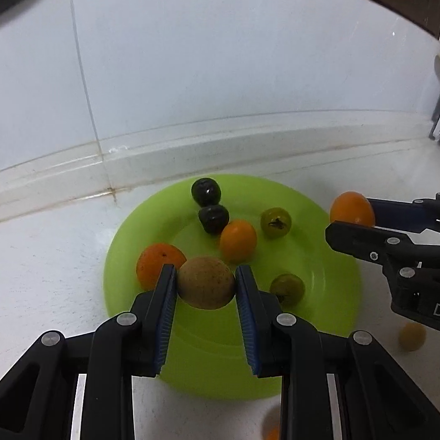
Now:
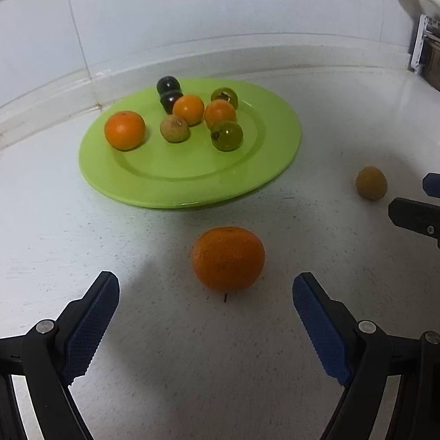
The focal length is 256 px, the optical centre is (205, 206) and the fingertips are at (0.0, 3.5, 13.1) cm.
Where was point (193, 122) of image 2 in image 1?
[242, 259]
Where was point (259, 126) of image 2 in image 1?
[308, 250]
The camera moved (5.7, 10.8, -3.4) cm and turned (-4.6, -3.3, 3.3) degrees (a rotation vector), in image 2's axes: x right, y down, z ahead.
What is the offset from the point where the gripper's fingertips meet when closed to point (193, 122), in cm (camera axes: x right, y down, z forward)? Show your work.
In image 1: (242, 259)
Lens distortion: small
Without the rotation = (242, 259) rotated by (4.6, 3.3, -3.3) degrees = (259, 236)
Shift in y = 236 - 122 = 114 px
Pixels from centre = 236 - 206 = 30 px
Depth = (focal length * move down - pixels from centre * move ahead) / shift = (256 * 10.8 - 30 * (-3.4)) / 114 = (2764.8 - (-102)) / 114 = 2866.8 / 114 = 25.1 cm
Right of the camera ≈ -1.3 cm
Down from the camera ≈ -8.6 cm
Offset = (right, down, depth) - fingertips = (-1.3, -8.6, 25.1) - (0.0, 3.5, 13.1) = (-1.3, -12.1, 12.0) cm
Would the fingertips close on that exact spot? no
